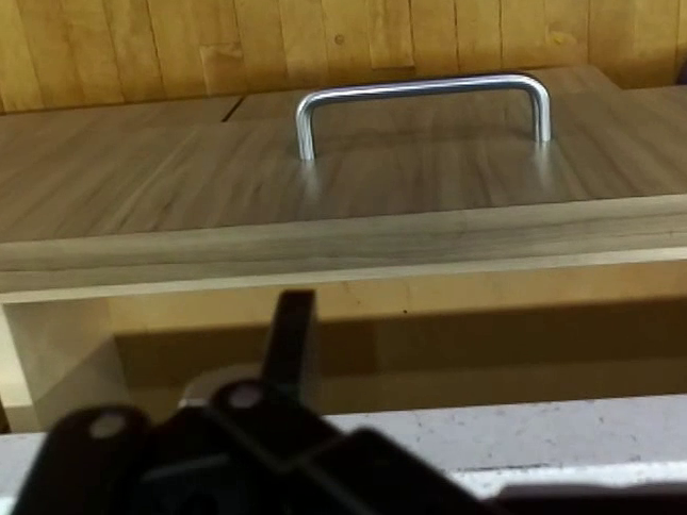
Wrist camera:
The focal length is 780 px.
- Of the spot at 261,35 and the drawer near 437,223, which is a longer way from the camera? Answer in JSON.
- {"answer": "spot at 261,35"}
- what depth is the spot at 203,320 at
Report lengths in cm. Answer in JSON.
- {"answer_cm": 42.1}
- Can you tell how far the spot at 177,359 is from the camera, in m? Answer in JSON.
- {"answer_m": 0.429}
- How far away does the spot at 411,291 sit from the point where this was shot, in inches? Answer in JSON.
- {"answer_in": 16.0}
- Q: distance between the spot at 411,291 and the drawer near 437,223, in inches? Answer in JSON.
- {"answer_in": 5.2}
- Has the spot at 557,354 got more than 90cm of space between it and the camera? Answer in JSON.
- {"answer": false}
